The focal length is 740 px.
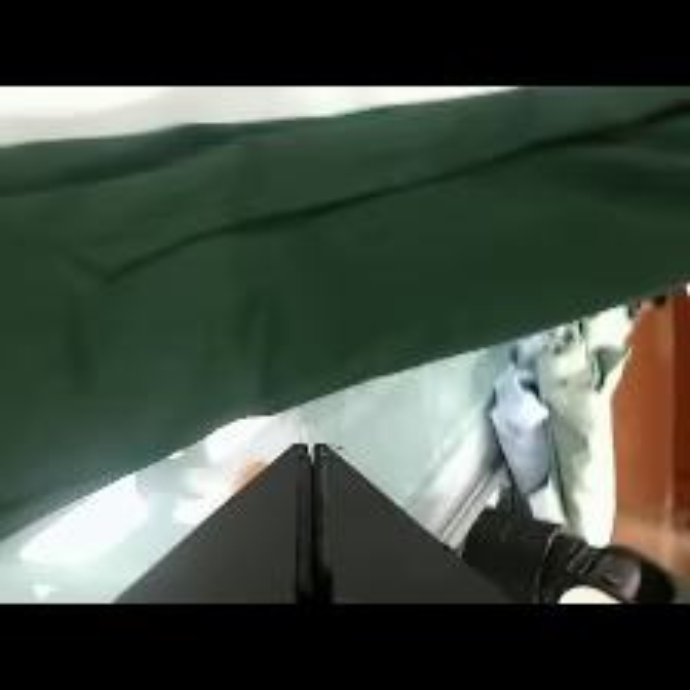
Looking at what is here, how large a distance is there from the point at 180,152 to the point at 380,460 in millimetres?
270

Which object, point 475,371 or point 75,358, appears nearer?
point 75,358

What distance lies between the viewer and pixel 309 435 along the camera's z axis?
457 mm

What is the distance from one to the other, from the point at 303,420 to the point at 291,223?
12.3cm

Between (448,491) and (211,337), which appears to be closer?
(211,337)

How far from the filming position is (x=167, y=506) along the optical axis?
37.1cm

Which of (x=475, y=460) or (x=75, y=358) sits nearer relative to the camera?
(x=75, y=358)

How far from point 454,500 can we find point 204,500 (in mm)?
304

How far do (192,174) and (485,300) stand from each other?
6.79 inches

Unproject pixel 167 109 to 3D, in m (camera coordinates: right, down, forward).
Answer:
(-0.071, -0.114, 0.340)

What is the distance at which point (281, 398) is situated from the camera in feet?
1.30

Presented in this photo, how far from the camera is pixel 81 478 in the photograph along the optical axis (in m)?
0.32

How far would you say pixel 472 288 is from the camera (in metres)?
0.41

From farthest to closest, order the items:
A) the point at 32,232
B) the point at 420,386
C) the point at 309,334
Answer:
the point at 420,386
the point at 309,334
the point at 32,232

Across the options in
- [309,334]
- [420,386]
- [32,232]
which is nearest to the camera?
[32,232]

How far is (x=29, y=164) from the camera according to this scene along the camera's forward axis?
28.9 cm

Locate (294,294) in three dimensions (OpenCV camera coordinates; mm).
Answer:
(-15, -34, 399)

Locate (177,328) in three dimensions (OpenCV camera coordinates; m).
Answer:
(-0.068, -0.014, 0.349)

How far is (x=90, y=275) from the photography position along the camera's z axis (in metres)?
0.32

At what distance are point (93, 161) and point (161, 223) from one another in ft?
0.14

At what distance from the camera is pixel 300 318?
1.314 feet

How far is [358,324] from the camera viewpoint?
411mm

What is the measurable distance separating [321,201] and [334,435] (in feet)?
0.50
